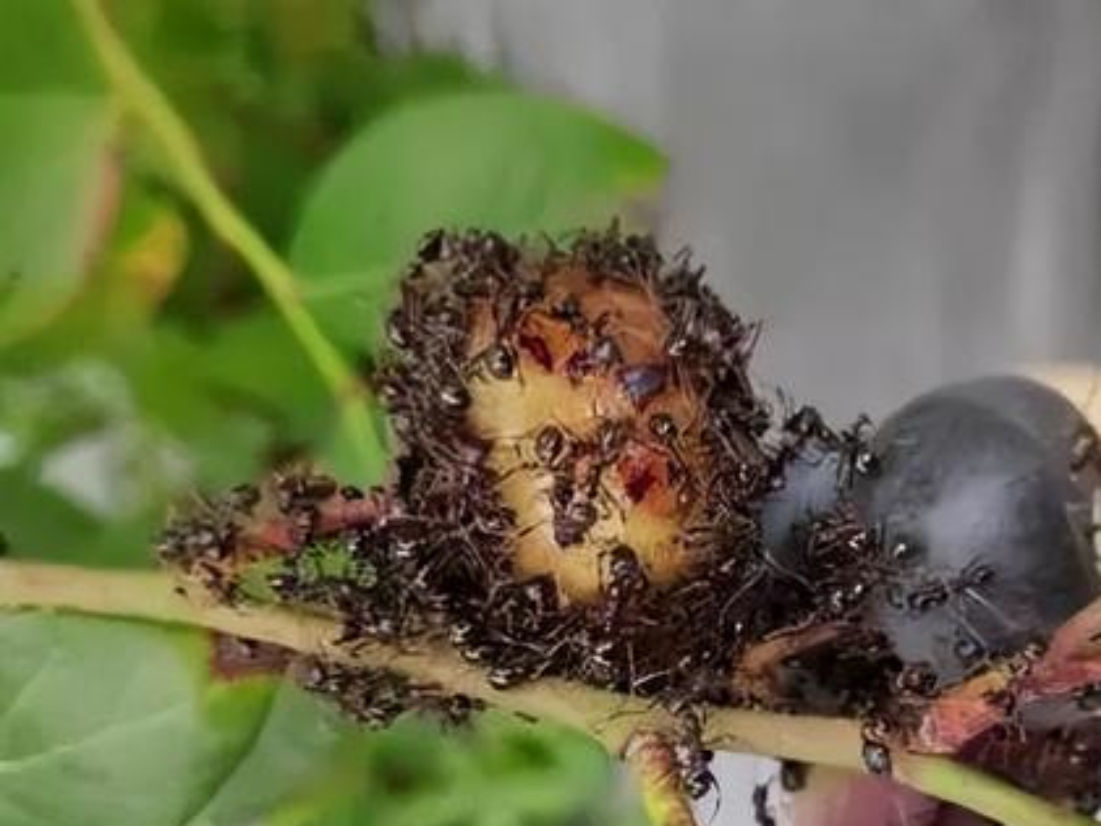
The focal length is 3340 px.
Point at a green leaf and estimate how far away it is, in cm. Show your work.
Position in the image: (456, 192)
Opposite edges: (291, 252), (621, 129)
Size in pixels = √((621 − 291)² + (252 − 129)²) = 352 px
Real size ≈ 1.7 cm
Distance = focal length × real size ÷ size in pixels = 3340 × 1.7 ÷ 352 = 16.1 cm
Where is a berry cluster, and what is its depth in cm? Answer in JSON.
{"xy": [950, 652], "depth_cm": 13.2}
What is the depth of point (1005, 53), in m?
0.196
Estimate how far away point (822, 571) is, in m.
0.132
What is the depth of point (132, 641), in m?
0.139
